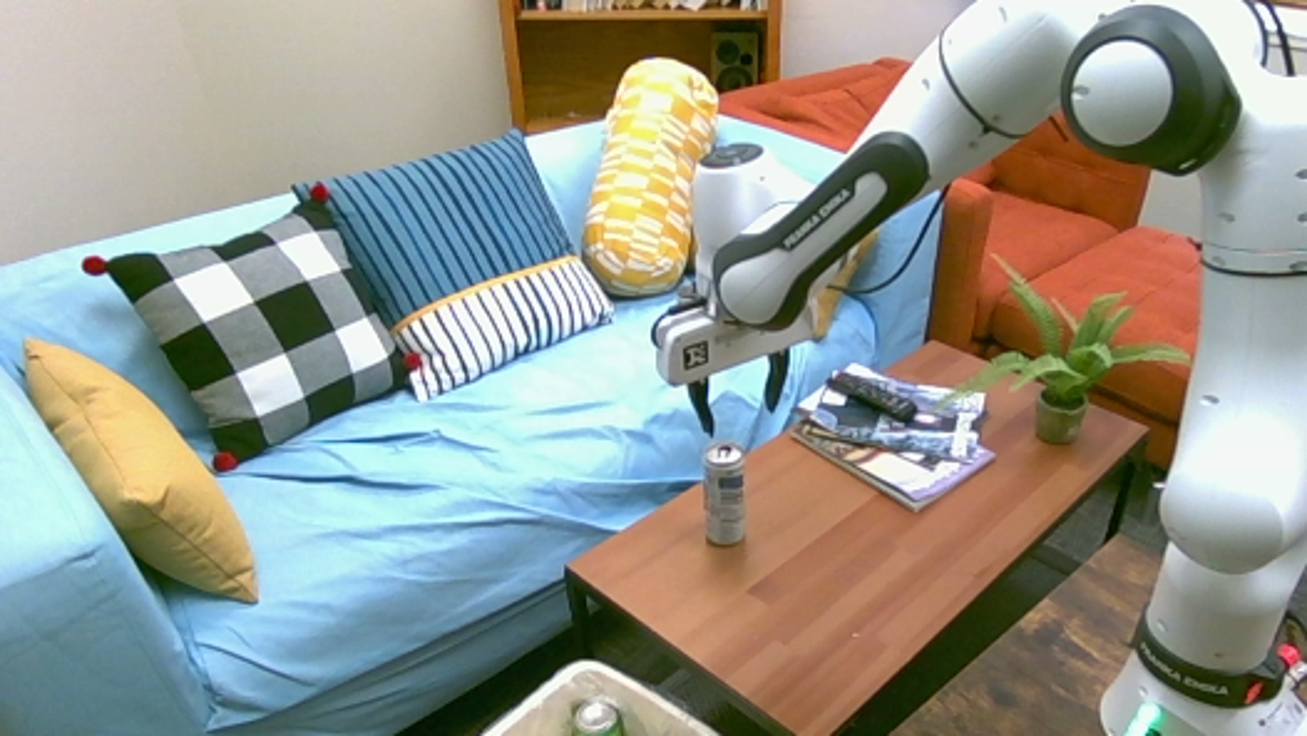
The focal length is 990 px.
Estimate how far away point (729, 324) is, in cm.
110.0
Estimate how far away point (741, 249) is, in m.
0.916
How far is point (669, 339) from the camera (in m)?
1.079
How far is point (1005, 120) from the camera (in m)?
0.783
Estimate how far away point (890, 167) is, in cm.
81.4
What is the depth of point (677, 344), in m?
1.084
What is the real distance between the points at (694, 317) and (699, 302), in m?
0.018
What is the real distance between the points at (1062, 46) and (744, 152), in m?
0.355
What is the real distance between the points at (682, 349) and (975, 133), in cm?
41.7
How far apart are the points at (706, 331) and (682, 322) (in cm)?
3.0
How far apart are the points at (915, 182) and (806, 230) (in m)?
0.106
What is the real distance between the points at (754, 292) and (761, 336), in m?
0.222
